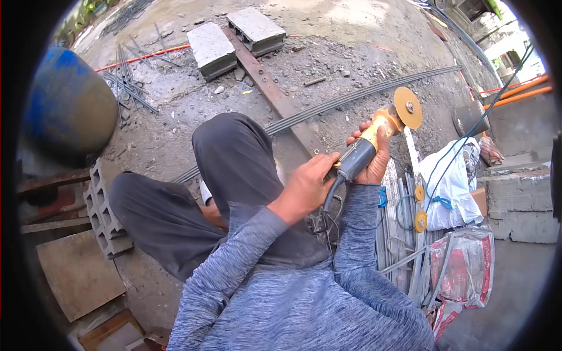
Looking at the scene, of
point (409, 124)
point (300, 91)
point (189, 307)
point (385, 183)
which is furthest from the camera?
point (300, 91)

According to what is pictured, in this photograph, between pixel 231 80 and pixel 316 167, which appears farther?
pixel 231 80

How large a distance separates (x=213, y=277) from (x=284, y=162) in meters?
0.584

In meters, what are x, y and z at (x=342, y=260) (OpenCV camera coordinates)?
(0.123, 0.198, 0.379)

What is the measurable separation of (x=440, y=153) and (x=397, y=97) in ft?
2.276

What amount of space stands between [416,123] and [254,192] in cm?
38.8

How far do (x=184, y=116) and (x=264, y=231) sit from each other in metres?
0.784

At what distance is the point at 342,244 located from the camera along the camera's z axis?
15.20 inches

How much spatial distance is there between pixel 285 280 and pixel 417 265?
0.730 meters

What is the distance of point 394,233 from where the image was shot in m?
0.734

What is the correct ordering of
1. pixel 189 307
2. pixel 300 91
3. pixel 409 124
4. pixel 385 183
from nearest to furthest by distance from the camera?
pixel 189 307, pixel 409 124, pixel 385 183, pixel 300 91

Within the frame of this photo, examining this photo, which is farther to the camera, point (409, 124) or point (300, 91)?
point (300, 91)

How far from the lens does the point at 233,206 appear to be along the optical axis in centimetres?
33.4

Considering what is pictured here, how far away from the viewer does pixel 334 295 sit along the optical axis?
239 millimetres

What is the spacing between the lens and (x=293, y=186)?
0.309 metres

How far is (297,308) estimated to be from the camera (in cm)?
21.9

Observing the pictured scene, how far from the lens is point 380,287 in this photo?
271 millimetres

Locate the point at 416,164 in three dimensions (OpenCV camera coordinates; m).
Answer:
(0.640, -0.062, 0.749)

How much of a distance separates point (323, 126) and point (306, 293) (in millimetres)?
741

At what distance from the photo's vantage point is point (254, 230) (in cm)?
29.6

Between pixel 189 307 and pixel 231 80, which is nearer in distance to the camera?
pixel 189 307

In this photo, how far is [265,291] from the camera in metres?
0.267

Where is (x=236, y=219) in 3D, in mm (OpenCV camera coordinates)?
(-111, 89, 347)
